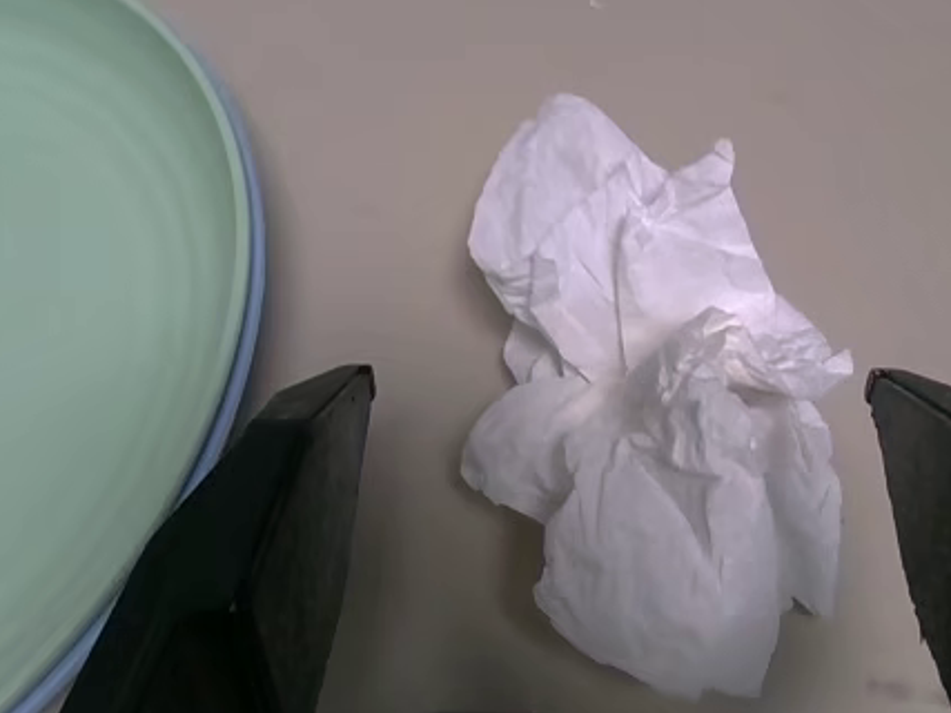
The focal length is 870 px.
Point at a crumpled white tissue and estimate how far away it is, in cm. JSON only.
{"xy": [653, 453], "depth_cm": 13.7}
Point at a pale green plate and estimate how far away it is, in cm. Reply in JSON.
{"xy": [5, 339], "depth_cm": 16.4}
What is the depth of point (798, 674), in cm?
15.1
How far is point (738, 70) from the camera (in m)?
0.213
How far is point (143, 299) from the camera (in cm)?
16.5
